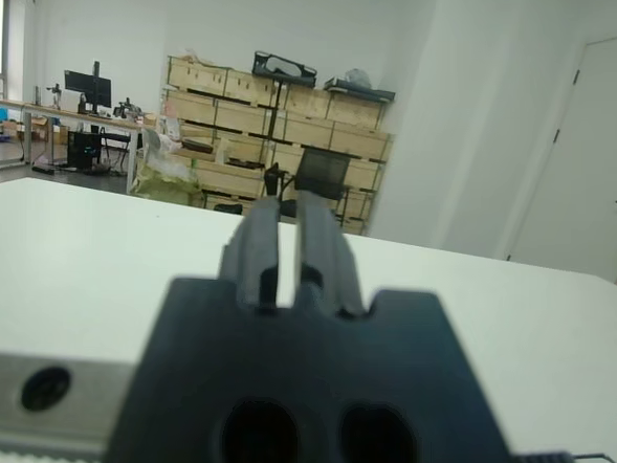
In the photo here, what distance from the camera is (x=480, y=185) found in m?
2.496

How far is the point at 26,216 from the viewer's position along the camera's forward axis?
16.79 inches

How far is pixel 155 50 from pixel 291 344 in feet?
15.721

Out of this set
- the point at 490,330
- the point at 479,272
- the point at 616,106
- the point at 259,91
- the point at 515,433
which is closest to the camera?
the point at 515,433

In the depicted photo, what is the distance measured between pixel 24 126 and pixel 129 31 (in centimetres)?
171.2

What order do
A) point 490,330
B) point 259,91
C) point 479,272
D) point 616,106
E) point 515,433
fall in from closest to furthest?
point 515,433 → point 490,330 → point 479,272 → point 616,106 → point 259,91

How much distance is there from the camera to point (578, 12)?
218.4 cm

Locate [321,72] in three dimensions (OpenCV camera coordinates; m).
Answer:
(0.118, -1.507, 2.921)

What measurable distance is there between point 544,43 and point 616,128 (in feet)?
2.719

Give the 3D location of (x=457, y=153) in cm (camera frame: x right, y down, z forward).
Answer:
(116.8, -61.7, 251.3)

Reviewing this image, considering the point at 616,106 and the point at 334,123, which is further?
the point at 334,123

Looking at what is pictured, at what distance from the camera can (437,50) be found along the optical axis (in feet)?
7.648

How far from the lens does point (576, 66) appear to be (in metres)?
2.213

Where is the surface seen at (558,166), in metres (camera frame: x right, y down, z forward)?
(1.758, -0.462, 2.269)

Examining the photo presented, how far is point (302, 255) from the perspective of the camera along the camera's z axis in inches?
3.22

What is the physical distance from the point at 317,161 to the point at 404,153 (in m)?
0.728

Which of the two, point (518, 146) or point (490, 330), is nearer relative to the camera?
point (490, 330)

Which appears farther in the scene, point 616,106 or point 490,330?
point 616,106

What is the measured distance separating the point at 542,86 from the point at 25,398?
10.107ft

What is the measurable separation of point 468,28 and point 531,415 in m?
2.741

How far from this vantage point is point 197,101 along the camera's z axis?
2.704 metres

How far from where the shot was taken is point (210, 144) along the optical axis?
9.257ft

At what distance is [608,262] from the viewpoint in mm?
1856
